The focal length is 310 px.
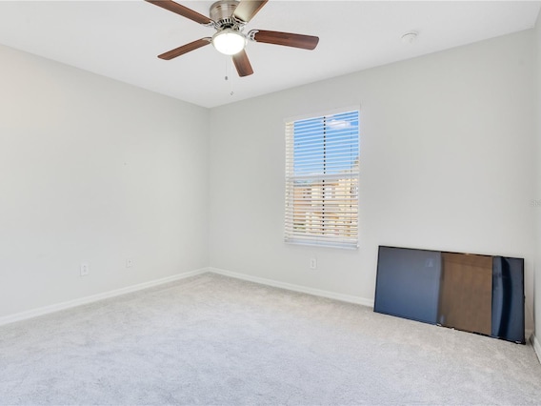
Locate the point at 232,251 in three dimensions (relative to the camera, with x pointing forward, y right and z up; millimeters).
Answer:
(4587, -563, -712)

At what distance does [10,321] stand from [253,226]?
2786 millimetres

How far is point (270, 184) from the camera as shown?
4.20 metres

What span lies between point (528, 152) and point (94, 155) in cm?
419

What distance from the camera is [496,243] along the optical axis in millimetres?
2774

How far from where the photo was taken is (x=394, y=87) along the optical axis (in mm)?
3248

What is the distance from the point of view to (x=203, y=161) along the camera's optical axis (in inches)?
188

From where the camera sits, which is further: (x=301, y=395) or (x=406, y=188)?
(x=406, y=188)

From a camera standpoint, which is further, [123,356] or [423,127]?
[423,127]

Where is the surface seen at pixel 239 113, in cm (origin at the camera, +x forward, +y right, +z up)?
(451, -46, 129)

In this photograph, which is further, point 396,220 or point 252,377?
point 396,220

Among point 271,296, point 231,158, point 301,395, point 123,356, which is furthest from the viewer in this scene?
point 231,158

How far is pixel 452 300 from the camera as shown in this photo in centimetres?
286

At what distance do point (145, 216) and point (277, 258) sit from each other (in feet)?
5.94

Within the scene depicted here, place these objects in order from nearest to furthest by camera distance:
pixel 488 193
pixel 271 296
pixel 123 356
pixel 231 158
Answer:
1. pixel 123 356
2. pixel 488 193
3. pixel 271 296
4. pixel 231 158

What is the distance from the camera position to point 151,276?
4072 millimetres

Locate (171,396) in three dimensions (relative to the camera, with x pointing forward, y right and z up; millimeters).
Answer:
(1798, -578, -1132)

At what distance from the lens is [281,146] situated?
13.4 ft

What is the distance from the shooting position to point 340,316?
10.0ft

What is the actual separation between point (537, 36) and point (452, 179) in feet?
4.04

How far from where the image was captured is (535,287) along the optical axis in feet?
8.37

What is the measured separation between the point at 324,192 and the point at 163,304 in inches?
87.7

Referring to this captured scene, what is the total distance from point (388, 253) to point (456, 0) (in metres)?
2.20
